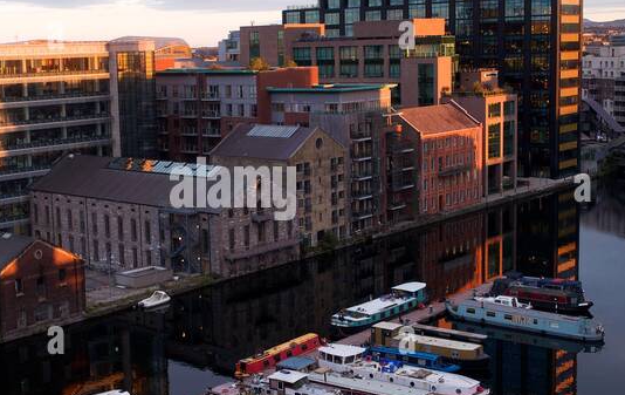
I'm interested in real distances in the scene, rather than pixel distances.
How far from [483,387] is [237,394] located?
11.9 meters

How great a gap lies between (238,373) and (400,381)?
8.51 m

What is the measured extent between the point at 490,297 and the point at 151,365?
2332 cm

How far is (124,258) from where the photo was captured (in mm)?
72063

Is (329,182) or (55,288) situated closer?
(55,288)

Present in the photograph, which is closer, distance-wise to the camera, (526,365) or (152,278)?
(526,365)

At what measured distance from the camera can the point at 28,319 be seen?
56.4 metres

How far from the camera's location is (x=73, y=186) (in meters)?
75.6

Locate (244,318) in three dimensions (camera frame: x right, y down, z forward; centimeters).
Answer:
(-429, 751, 6176)

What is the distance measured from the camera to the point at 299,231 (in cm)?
7693

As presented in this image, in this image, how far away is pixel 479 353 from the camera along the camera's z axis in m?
53.2

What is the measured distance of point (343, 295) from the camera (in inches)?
2651

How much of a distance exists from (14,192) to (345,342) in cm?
3512

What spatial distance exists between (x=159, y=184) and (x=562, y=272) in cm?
3042

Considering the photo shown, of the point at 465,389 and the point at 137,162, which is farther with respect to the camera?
the point at 137,162

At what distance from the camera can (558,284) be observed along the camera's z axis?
65.1 metres

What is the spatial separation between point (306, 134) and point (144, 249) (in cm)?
1541

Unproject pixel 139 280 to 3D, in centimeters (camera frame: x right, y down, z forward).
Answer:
(-1193, 573, 6801)

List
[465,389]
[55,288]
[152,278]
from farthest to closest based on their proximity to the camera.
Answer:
[152,278] → [55,288] → [465,389]

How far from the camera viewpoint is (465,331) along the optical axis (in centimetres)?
5961

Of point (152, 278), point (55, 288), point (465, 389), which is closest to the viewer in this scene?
point (465, 389)

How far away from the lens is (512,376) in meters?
51.8

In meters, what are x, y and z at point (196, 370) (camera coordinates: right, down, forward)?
(-6.14, 9.11, 51.87)
